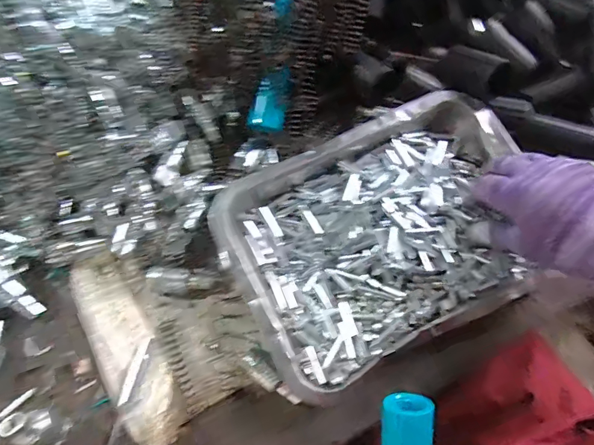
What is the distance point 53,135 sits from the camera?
0.397 metres

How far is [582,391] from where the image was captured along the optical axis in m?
0.441

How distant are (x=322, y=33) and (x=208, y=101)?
0.122 meters

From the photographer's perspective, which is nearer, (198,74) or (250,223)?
(250,223)

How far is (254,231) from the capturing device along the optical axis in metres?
0.352

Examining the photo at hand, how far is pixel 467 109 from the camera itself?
0.373 m

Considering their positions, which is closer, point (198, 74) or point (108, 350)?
point (108, 350)

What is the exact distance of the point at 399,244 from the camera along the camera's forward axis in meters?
0.338

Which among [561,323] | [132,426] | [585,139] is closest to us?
[132,426]

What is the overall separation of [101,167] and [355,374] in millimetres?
279

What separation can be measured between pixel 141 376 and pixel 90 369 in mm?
43

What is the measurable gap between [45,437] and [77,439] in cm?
2.7

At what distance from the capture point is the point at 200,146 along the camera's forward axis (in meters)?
0.413

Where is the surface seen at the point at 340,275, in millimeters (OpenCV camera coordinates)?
(35, 42, 340)

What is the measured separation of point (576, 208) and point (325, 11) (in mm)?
259

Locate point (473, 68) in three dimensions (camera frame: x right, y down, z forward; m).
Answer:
(0.156, -0.137, 0.372)

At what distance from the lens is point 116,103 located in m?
0.398

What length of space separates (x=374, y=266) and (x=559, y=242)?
13.2 centimetres

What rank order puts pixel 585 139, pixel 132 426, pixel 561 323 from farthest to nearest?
pixel 561 323
pixel 585 139
pixel 132 426

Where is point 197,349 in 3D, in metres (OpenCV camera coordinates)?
(-0.077, 0.099, 0.344)

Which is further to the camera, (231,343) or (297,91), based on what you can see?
(297,91)

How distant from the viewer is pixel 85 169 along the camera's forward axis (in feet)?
1.284

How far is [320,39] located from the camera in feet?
1.245
